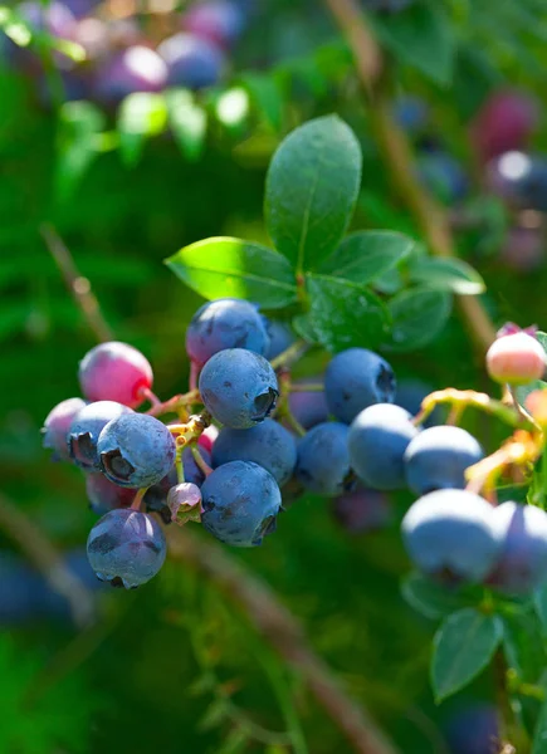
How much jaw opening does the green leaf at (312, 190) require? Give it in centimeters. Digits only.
2
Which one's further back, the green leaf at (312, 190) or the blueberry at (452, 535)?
green leaf
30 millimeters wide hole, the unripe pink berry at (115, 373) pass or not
Yes
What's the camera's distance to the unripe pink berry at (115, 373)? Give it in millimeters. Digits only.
301
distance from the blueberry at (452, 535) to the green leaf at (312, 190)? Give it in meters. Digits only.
0.09
